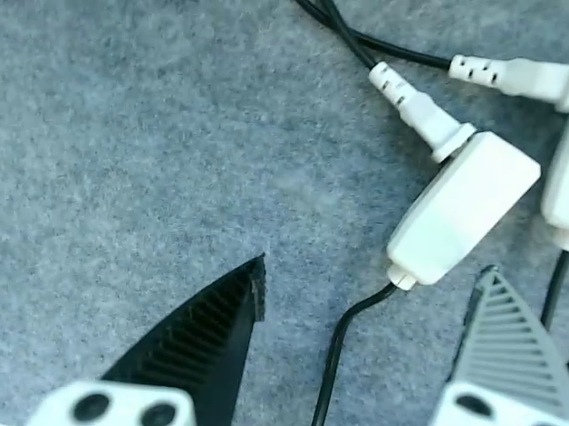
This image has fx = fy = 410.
the thin black lead located at (332, 359) distance from lens (m)	0.18
shallower of the white ribbed-neck plug located at (419, 108) and the spot at pixel (195, 302)	spot at pixel (195, 302)
the spot at pixel (453, 136) range from camera (m)	0.14
range to the spot at pixel (536, 242) (m)	0.16
the spot at pixel (110, 116) distance to camera (m)	0.19
